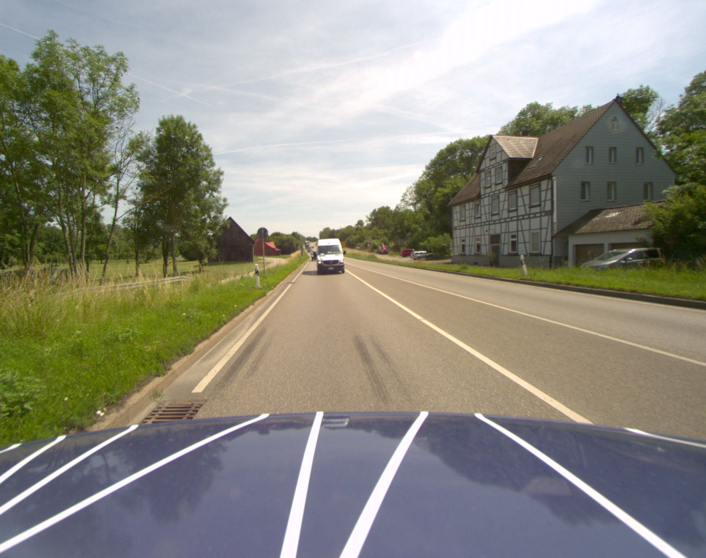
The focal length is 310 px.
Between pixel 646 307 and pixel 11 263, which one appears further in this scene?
pixel 11 263

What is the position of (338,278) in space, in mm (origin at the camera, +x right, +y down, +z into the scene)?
(-1013, -28, 18594)

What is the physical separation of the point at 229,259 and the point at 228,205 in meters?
44.9

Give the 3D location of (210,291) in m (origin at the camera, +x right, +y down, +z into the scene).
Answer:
(-5.39, 0.45, 11.07)

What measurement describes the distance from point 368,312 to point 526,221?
2807 cm

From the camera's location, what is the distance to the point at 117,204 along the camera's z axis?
16.8 m

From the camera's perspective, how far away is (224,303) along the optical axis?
8702 mm

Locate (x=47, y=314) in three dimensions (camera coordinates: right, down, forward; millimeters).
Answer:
(-5052, 592, 4611)

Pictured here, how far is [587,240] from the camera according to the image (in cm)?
2552

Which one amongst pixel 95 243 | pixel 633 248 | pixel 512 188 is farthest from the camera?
pixel 512 188

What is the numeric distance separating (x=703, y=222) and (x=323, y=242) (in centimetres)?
2222

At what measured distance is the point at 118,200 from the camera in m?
15.1

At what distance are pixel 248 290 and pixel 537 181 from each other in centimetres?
2846

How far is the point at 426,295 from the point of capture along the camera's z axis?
11.4m

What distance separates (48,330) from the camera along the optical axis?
4425mm

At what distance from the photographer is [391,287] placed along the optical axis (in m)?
13.8

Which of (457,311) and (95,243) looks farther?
(95,243)

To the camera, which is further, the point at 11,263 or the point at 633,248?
the point at 11,263

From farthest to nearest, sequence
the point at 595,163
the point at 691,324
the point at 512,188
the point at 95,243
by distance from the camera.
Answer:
the point at 512,188 > the point at 595,163 > the point at 95,243 > the point at 691,324

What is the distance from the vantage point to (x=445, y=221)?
233ft

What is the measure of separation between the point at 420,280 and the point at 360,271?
8082 millimetres

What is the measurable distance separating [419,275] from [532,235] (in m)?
16.8

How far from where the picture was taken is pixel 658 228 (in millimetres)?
20119
